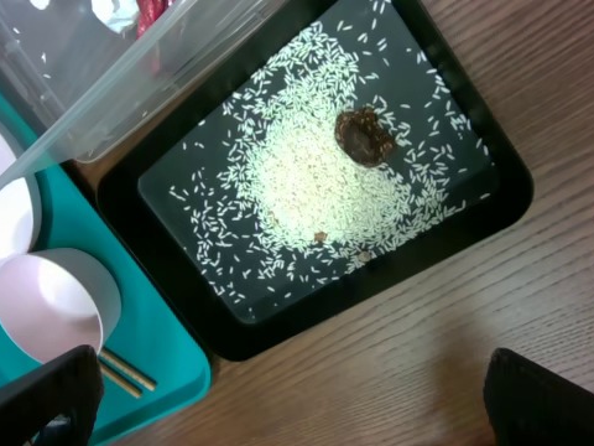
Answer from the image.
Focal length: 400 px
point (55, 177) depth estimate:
37cm.
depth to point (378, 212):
30cm.
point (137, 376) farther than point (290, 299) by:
7cm.
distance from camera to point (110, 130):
32cm.
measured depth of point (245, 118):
30cm.
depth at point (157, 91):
30cm.
